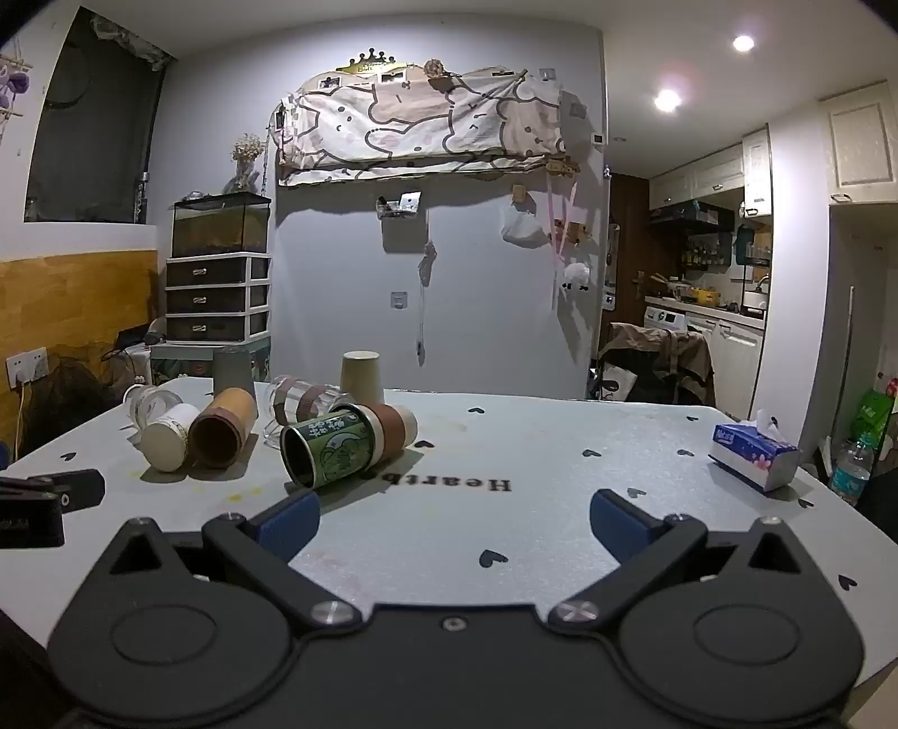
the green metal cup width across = 0.070 m.
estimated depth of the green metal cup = 0.415 m.
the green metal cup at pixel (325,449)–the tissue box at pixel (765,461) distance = 0.539 m.
